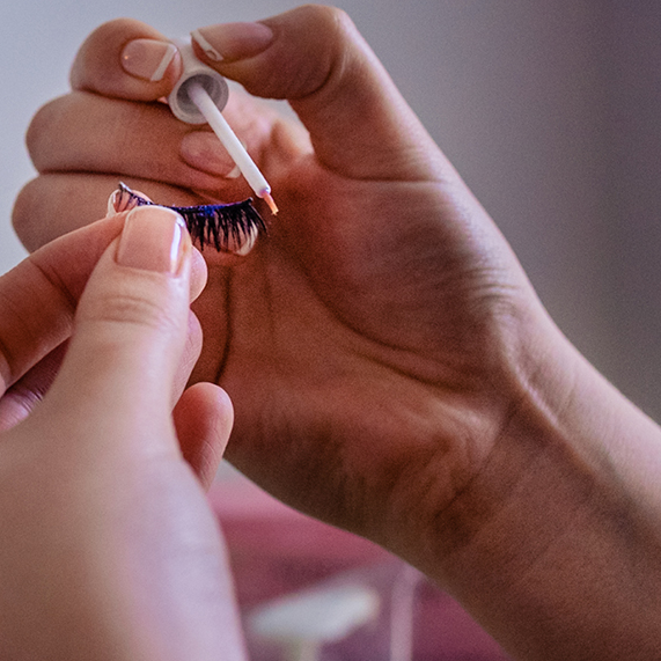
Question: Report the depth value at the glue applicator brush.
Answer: 26.3 cm

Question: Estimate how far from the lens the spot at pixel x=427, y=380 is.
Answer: 28.8 cm

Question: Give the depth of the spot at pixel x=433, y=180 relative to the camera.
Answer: 28.4 cm

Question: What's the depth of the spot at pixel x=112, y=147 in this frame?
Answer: 27.7 cm

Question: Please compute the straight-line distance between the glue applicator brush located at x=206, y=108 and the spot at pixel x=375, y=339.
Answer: 7.7 cm

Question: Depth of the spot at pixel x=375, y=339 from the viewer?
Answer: 29.2 cm

